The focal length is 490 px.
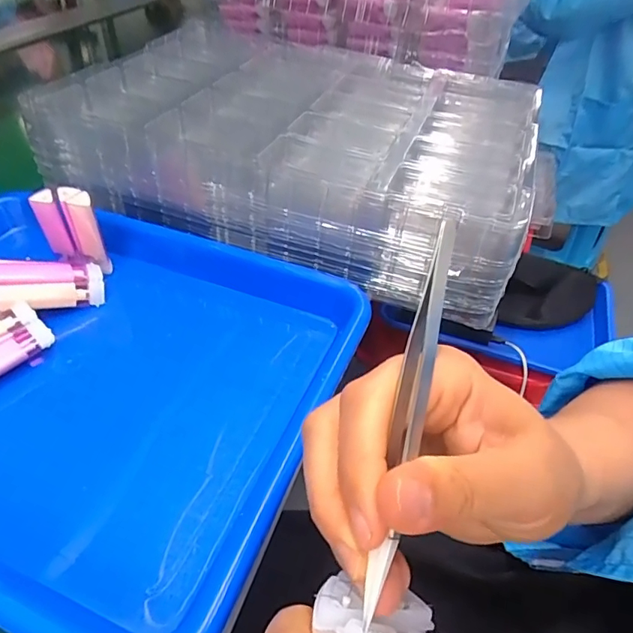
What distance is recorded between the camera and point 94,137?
0.39 m

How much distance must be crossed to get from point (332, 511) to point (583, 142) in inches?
52.58

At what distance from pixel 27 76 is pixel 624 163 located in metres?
2.30

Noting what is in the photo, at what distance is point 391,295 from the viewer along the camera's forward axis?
0.37m

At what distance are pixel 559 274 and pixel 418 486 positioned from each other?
0.76 meters

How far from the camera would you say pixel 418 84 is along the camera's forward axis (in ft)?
1.77

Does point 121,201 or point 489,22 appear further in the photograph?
point 489,22

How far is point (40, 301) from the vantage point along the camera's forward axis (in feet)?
1.07

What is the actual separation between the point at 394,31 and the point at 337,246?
42.9 cm

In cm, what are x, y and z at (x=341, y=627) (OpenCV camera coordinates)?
(0.7, 9.0, 14.1)

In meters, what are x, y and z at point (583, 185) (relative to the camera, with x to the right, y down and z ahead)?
(0.687, -0.337, 1.251)

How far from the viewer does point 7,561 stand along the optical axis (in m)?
0.22

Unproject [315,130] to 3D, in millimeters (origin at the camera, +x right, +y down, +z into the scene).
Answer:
(-1, -167, 434)

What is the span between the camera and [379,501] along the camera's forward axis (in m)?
0.14

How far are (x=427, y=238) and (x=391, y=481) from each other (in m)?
0.23

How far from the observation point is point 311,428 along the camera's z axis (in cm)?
16.4

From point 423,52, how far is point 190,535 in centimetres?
62.5

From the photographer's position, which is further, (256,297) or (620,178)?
(620,178)

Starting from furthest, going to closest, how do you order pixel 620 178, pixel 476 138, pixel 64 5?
1. pixel 64 5
2. pixel 620 178
3. pixel 476 138

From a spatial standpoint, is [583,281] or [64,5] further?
[64,5]

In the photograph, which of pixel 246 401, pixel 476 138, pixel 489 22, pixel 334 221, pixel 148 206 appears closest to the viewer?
pixel 246 401

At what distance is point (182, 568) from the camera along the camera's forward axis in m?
0.22

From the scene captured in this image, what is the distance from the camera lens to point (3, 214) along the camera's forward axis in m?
0.40
